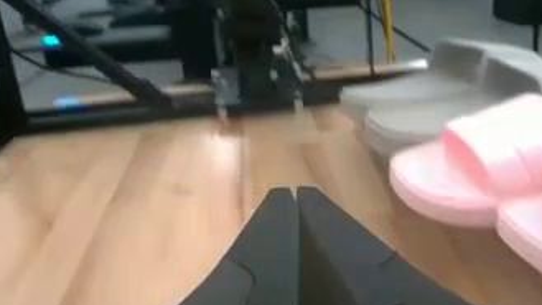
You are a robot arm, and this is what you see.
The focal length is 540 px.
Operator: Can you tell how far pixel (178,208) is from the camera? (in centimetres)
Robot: 52 centimetres
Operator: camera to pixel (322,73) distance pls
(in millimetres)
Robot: 817 millimetres
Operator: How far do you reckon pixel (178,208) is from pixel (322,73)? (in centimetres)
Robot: 38 centimetres
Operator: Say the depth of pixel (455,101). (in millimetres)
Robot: 515 millimetres
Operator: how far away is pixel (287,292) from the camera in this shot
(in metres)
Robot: 0.07 metres
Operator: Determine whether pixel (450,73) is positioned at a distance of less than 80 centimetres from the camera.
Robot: yep
